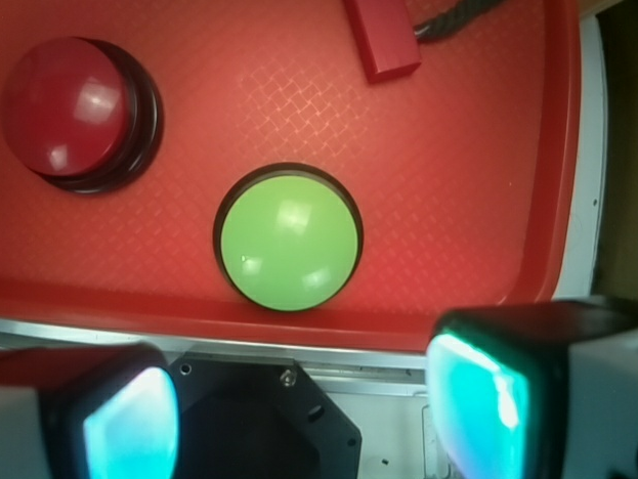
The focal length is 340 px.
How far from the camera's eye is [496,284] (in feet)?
0.727

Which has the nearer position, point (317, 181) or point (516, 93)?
point (317, 181)

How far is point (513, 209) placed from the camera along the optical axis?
217 mm

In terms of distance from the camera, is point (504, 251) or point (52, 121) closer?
point (52, 121)

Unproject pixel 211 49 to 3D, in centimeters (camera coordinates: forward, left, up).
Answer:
(19.0, 6.2, 11.1)

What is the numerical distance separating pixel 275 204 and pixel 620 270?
24.5cm

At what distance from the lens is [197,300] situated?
205 millimetres

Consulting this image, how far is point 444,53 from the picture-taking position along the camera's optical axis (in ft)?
0.663

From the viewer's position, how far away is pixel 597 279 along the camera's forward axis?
23.5 cm

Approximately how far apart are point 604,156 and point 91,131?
1.055 feet

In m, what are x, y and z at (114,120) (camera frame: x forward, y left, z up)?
(0.161, 0.103, 0.060)

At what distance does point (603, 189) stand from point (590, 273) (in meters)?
0.060

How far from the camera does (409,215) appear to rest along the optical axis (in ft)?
0.689

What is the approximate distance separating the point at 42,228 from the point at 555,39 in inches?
13.62

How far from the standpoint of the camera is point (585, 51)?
21.7cm

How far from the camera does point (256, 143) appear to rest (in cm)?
19.8

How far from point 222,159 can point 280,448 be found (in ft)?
0.546

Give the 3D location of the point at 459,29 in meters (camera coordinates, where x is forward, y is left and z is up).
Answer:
(0.199, -0.085, 0.127)

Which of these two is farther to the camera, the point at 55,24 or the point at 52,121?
the point at 55,24

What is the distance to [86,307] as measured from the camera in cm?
18.9

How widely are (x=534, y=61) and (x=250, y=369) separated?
0.853 feet
